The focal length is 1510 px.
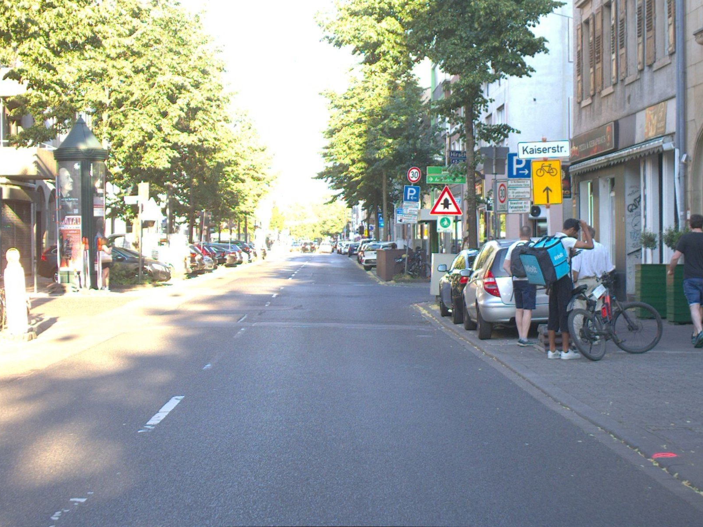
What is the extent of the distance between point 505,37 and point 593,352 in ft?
48.3

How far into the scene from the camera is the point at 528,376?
17.9 meters

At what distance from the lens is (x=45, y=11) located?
76.8ft

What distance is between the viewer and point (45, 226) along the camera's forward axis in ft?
208

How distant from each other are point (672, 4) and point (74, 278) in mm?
20288

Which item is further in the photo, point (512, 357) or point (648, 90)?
point (648, 90)

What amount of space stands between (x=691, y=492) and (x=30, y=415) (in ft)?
20.9

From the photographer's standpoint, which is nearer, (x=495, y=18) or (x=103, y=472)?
(x=103, y=472)

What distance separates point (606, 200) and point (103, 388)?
2593cm

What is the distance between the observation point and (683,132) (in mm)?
29435

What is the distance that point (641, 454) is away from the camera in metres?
11.2

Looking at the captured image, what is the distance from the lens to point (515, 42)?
106 ft

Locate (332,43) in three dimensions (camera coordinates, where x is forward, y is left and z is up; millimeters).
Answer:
(33965, 436, 4937)

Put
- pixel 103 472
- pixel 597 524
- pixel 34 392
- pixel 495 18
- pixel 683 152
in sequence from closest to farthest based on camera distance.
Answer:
1. pixel 597 524
2. pixel 103 472
3. pixel 34 392
4. pixel 683 152
5. pixel 495 18

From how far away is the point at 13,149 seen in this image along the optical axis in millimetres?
57517

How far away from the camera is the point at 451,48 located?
3279cm

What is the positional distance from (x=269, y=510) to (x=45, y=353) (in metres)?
13.4

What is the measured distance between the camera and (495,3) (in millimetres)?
31230

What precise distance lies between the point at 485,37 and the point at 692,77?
5.53 metres

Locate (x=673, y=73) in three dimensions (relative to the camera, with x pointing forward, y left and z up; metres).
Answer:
(30.80, -6.57, 3.86)

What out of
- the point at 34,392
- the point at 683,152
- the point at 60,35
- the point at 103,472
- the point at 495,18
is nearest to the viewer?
the point at 103,472

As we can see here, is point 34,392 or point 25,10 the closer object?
point 34,392

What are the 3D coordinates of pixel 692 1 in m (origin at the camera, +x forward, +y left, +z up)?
(28.71, -6.49, 4.94)
